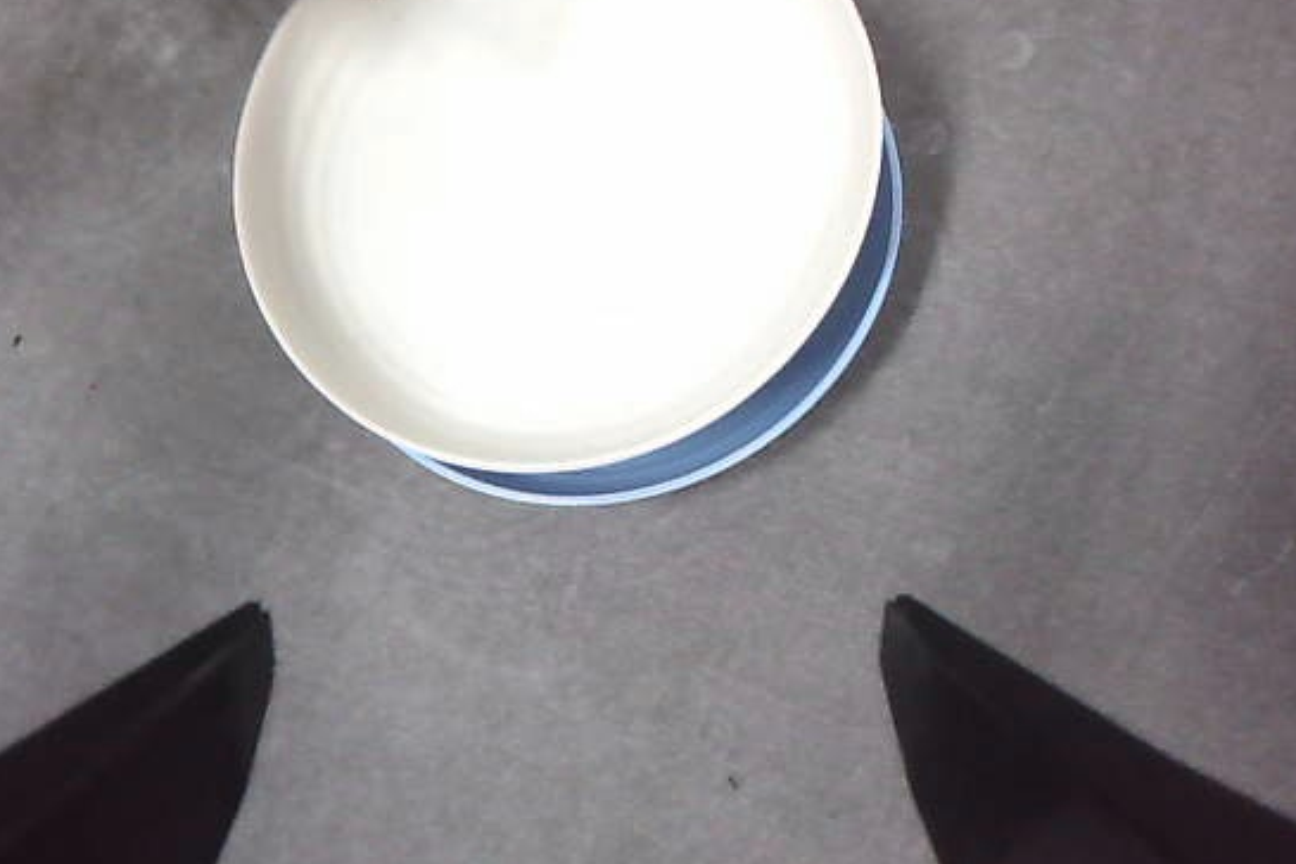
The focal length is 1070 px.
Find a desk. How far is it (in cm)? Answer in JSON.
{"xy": [1081, 407], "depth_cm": 32.5}
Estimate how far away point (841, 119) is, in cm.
32.3
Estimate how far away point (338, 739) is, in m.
0.340
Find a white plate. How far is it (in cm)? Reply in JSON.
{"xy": [561, 145], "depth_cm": 36.7}
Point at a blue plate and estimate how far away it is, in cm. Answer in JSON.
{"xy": [843, 324], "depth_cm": 32.8}
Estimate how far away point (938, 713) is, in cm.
10.5
